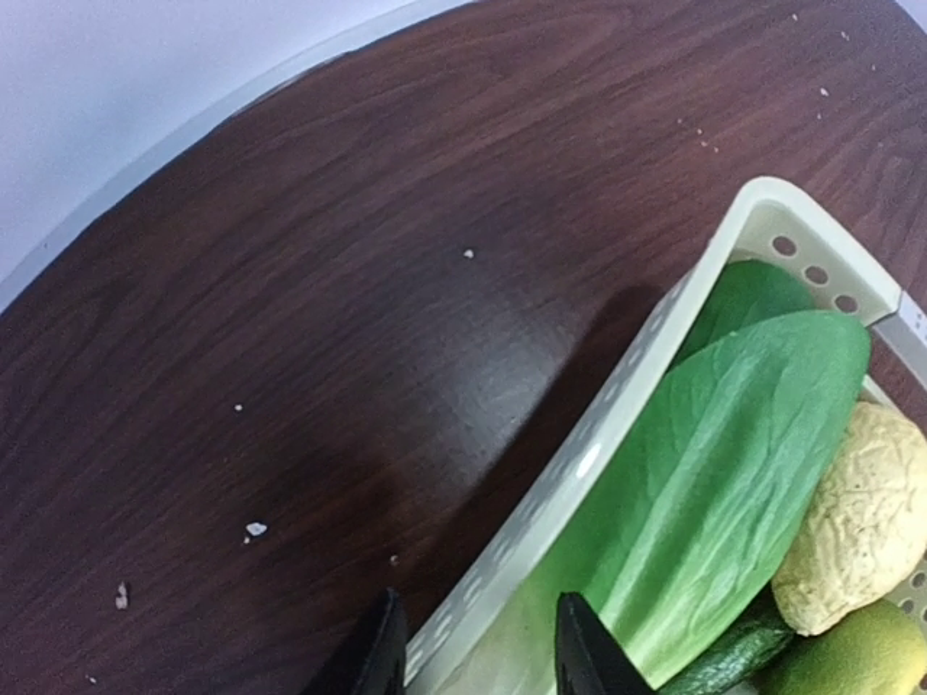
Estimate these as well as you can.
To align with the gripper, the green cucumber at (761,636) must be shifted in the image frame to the left.
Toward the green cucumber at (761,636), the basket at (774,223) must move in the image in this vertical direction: down.
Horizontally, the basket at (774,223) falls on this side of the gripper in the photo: right
